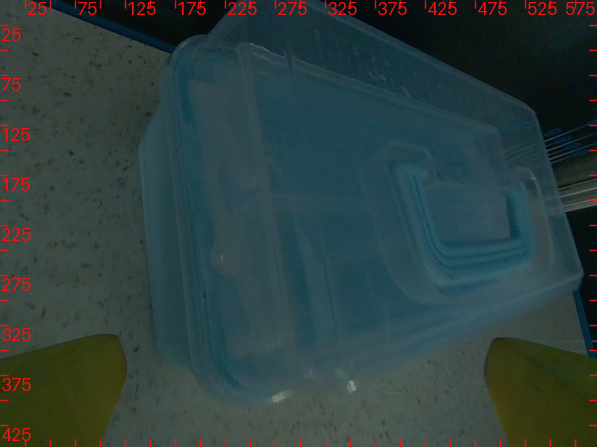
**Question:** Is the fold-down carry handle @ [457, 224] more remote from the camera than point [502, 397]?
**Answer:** Yes.

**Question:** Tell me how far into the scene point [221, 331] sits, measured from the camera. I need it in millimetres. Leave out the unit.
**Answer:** 129

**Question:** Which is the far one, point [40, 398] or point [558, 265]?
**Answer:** point [558, 265]

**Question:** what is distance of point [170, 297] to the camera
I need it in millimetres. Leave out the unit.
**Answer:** 163

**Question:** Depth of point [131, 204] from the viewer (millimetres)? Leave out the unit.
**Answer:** 198

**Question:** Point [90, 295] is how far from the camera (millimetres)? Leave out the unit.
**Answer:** 176

